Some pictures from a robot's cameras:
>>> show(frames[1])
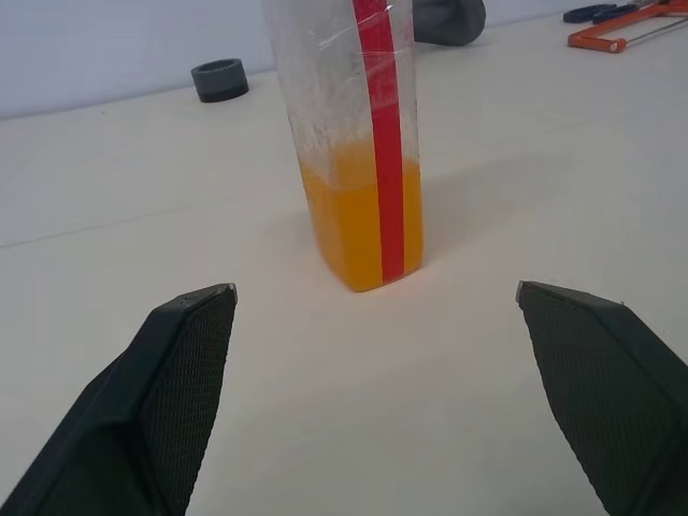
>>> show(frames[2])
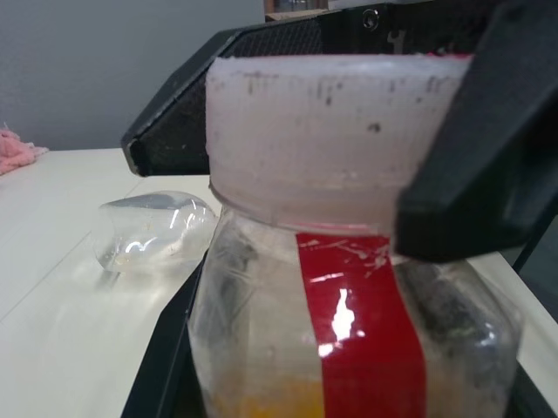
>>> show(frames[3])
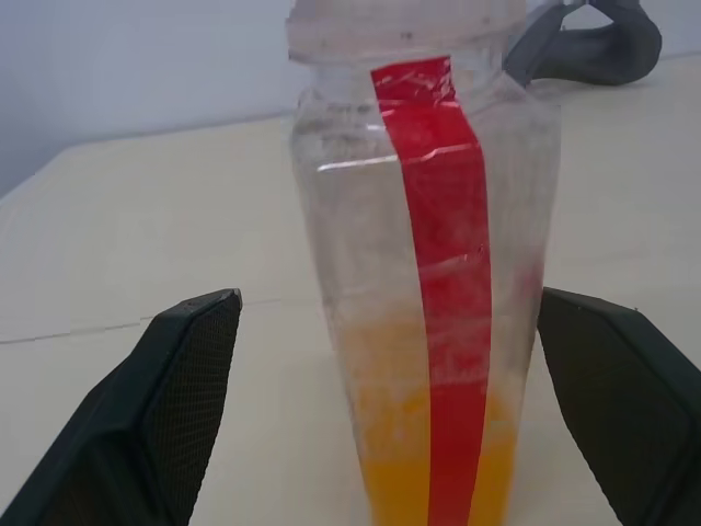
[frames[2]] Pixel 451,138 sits 0.054 m from the camera.
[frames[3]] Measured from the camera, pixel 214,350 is 0.082 m away.
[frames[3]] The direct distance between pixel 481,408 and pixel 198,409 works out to 0.056 m.
